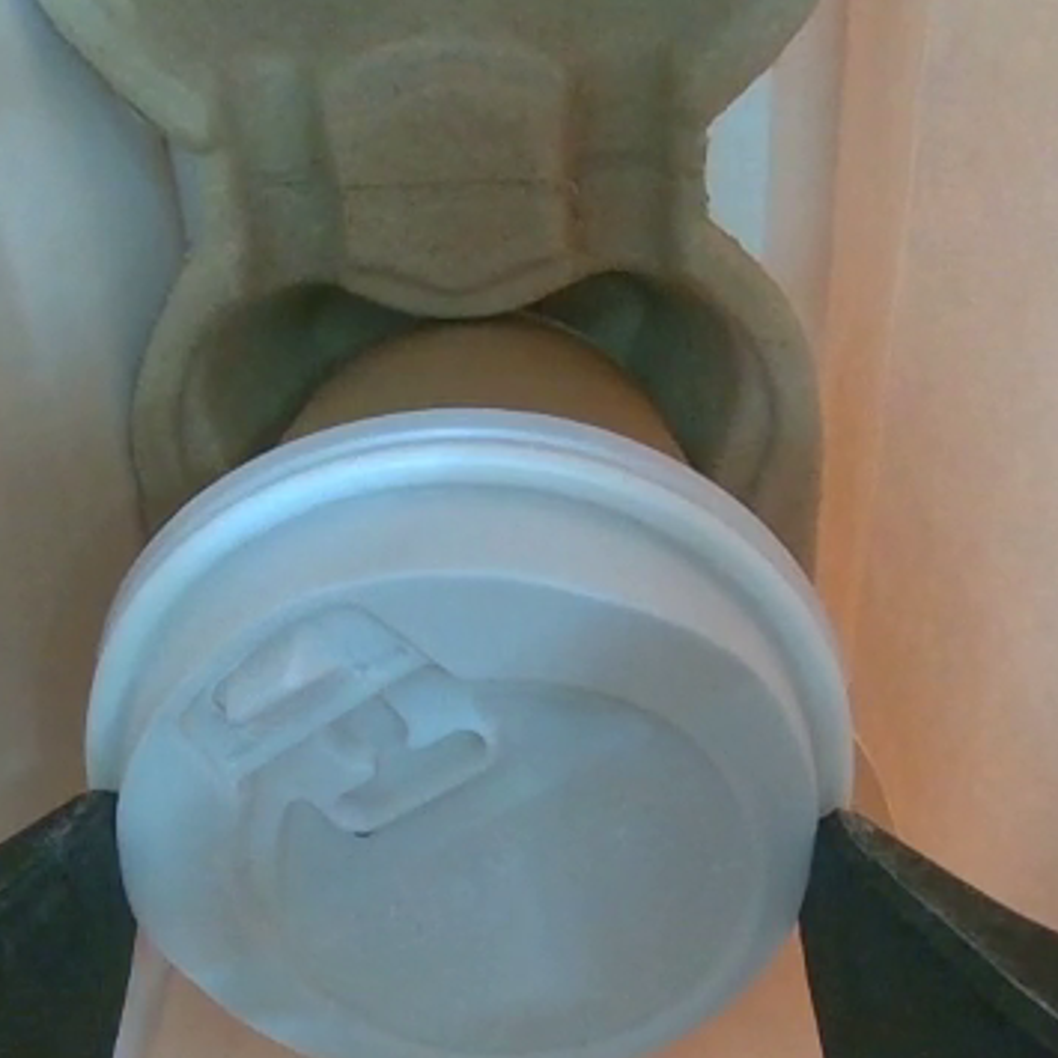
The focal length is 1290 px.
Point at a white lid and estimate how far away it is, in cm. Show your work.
Pixel: (469, 719)
Edge pixels: (90, 748), (850, 748)
Size in pixels = 850 − 90 = 760 px
Physical size ≈ 8.1 cm
Depth = focal length × physical size / size in pixels = 1290 × 8.1 / 760 = 13.7 cm
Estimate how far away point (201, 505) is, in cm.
13.2
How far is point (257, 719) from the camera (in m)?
0.130
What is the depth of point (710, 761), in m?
0.130
